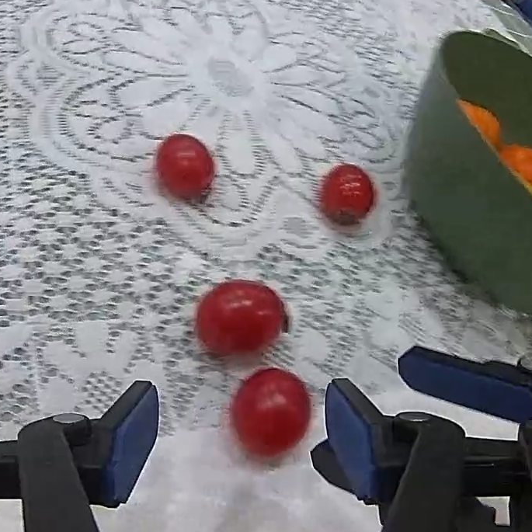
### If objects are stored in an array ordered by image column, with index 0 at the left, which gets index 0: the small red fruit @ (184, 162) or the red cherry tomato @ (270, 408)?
The small red fruit

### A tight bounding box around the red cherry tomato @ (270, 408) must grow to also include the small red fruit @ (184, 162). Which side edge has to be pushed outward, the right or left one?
Left

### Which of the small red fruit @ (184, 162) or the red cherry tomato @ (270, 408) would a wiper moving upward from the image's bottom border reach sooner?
The red cherry tomato

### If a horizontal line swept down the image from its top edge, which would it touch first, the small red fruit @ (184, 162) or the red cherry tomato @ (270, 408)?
The small red fruit

